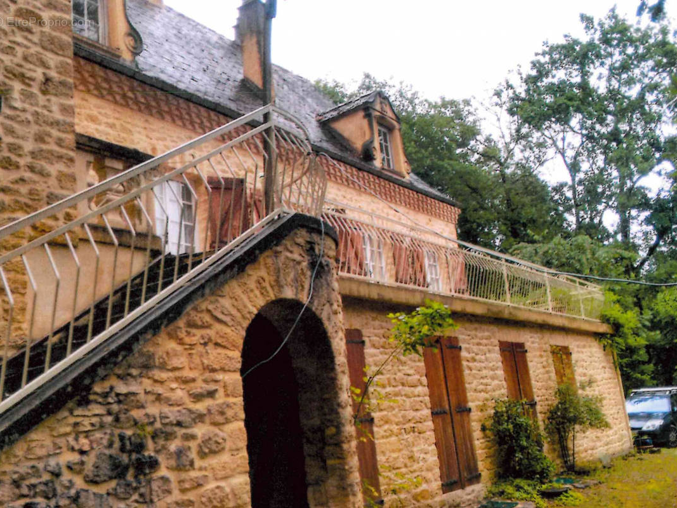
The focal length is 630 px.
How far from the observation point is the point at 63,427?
296 centimetres

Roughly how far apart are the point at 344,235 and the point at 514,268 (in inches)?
196

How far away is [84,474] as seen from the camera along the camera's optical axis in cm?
300

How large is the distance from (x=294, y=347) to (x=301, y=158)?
1551 mm

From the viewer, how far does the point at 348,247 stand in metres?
7.32

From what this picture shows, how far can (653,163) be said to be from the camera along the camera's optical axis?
24.6 m

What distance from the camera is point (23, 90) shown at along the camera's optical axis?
4.97 meters

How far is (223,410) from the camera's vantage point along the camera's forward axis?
3797mm

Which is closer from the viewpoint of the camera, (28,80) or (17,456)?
(17,456)

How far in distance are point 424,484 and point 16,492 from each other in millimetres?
5739

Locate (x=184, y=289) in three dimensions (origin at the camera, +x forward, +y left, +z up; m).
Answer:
(3.72, 0.91, -0.21)

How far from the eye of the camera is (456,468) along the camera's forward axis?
8313mm

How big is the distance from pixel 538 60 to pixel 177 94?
70.9 ft

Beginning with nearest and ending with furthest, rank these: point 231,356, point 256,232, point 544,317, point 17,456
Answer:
point 17,456
point 231,356
point 256,232
point 544,317

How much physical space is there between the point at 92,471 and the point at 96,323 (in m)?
1.24

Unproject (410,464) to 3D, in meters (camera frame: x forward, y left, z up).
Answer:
(7.47, -0.85, -2.48)

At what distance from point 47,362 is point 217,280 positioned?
1136mm

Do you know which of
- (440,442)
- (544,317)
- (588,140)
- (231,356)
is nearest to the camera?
(231,356)

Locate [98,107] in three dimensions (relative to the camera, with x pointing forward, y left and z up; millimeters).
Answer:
(8537, 3247, 1975)

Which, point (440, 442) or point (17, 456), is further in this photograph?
point (440, 442)

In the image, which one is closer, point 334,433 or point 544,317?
point 334,433

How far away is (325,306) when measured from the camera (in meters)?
4.85

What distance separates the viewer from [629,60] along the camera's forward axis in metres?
26.1
